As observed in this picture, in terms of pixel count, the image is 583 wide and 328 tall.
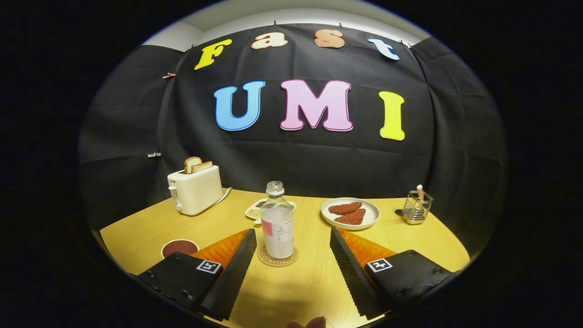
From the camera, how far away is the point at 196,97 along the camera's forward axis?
69.3 cm

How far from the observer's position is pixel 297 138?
675 mm

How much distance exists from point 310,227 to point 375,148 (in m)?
0.525

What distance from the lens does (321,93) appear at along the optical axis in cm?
61.0

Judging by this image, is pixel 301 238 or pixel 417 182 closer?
pixel 301 238

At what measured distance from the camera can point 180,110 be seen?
729 millimetres

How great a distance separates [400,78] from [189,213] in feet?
4.071

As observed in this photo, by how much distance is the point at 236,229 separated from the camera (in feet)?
1.215

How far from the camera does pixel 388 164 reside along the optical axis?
644 mm

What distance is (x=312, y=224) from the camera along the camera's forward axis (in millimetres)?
382

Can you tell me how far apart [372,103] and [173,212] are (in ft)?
3.361

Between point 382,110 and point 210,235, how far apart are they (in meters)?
0.898

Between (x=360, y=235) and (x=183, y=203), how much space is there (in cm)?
57.1

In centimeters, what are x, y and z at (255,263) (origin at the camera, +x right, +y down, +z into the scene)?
(-8.0, 21.0, 23.1)

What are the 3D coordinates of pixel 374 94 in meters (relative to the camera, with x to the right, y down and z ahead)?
(0.391, -0.432, 0.574)

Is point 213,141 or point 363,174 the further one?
point 213,141

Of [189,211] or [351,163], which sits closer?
[189,211]

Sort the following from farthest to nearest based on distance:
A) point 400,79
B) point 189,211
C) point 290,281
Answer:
point 400,79 > point 189,211 > point 290,281

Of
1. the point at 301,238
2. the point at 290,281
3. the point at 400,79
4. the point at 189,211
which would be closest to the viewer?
the point at 290,281

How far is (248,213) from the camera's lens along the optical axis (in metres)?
0.456

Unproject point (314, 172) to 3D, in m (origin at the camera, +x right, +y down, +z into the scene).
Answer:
(0.086, 0.014, 0.701)

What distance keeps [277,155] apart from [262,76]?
497 millimetres

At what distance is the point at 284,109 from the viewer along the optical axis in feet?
2.136
